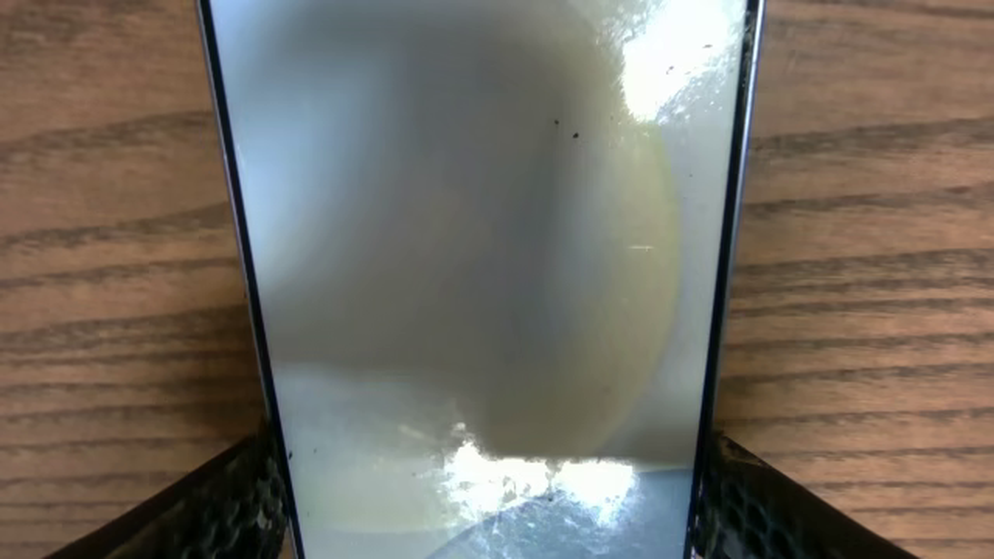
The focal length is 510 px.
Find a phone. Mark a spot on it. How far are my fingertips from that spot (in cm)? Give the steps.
Where the fingertips would meet: at (493, 459), depth ≈ 9.5 cm
Phone: at (485, 146), depth ≈ 7.4 cm
Forward = object depth - fingertip depth = 7.4 - 9.5 = -2.1 cm
Right of the fingertips ≈ -0.1 cm
Down from the fingertips ≈ -5.3 cm
Straight-line distance = √(forward² + right² + down²) = √((-2.1)² + (-0.1)² + (-5.3)²) = 5.7 cm
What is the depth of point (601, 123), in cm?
7.3
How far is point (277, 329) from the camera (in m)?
0.084
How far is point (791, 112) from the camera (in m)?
0.078
